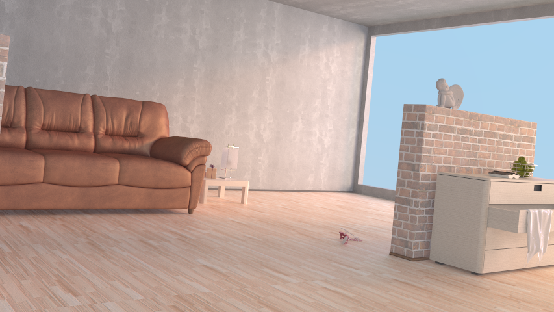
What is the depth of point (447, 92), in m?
4.106
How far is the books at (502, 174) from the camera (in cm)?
400.1
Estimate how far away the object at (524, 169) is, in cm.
425.0
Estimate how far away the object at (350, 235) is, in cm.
446.6
